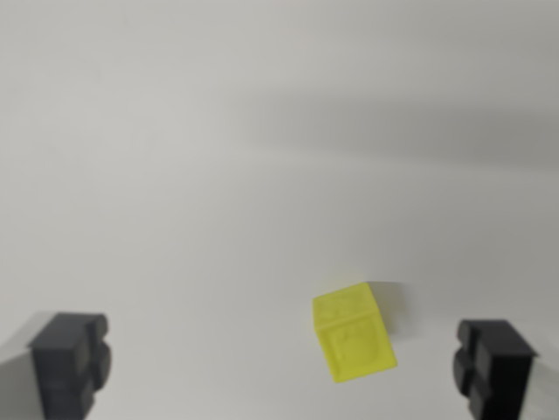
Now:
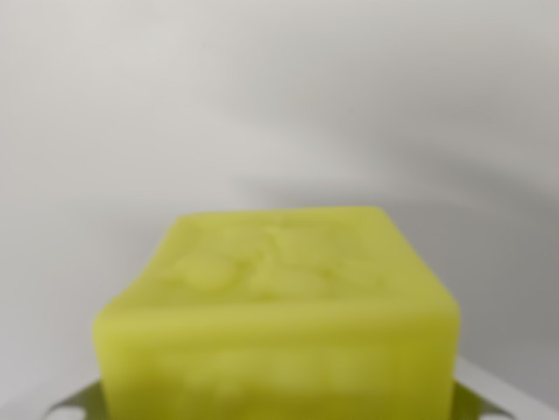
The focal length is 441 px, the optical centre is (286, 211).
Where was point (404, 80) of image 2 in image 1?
[375, 245]
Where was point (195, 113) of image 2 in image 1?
[300, 278]
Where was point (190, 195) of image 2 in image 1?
[307, 308]
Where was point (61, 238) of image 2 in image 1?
[262, 339]
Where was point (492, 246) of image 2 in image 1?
[434, 293]
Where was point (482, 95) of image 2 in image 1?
[407, 241]
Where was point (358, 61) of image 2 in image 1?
[355, 243]
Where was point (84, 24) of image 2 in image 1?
[254, 261]
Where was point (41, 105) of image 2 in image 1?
[244, 293]
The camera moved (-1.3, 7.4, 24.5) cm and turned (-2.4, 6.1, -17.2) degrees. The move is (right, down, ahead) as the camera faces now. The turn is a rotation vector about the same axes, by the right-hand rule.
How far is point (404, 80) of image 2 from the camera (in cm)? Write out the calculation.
Same point in image 1: (375, 245)
Lens distortion: small
With the camera's turn undone = (375, 245) rotated by (2.4, -6.1, 17.2) degrees = (316, 244)
Disparity in y = 244 - 80 = 164 px
Pixels from centre = 244 - 211 = 33 px
Depth = (focal length * move down - pixels from centre * move ahead) / disparity = (441 * 7.4 - 33 * 24.5) / 164 = (3263.4 - 808.5) / 164 = 2454.9 / 164 = 15.0 cm
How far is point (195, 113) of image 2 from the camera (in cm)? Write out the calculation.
Same point in image 1: (300, 278)
Lens distortion: small
With the camera's turn undone = (300, 278) rotated by (2.4, -6.1, 17.2) degrees = (236, 254)
Disparity in y = 254 - 113 = 141 px
Pixels from centre = 254 - 211 = 43 px
Depth = (focal length * move down - pixels from centre * move ahead) / disparity = (441 * 7.4 - 43 * 24.5) / 141 = (3263.4 - 1053.5) / 141 = 2209.9 / 141 = 15.7 cm
